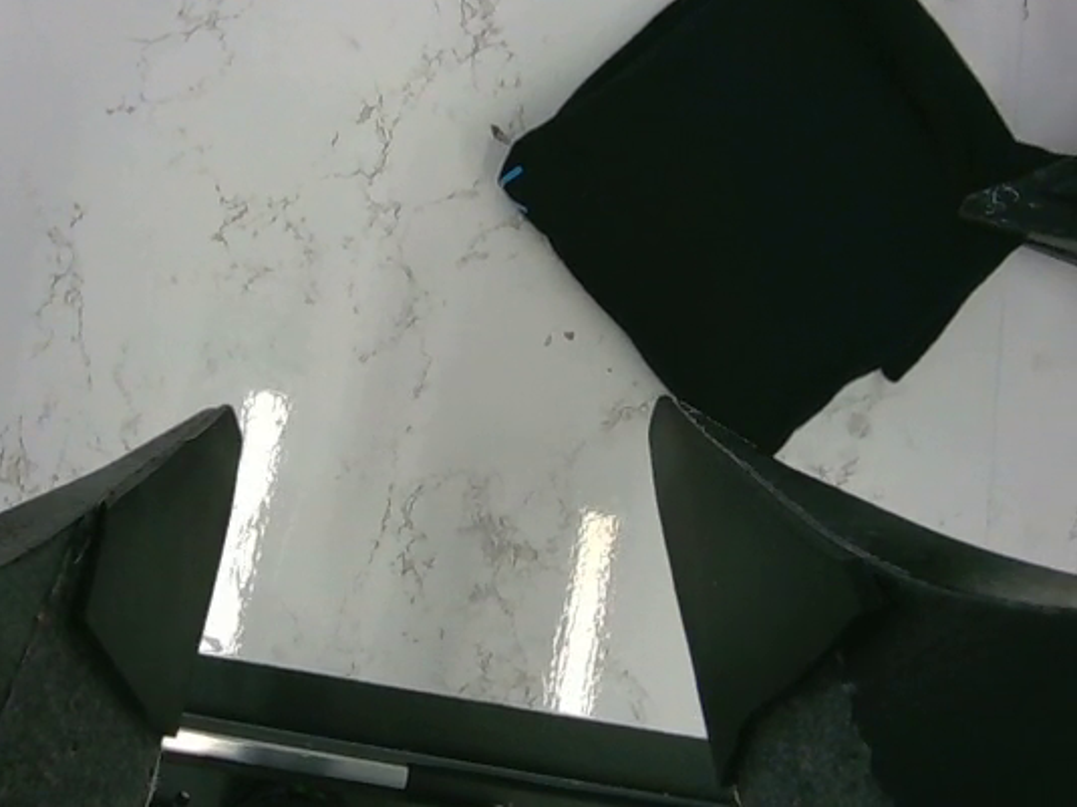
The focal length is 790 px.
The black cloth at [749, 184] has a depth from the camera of 42 centimetres.
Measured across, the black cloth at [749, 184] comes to 23 centimetres.
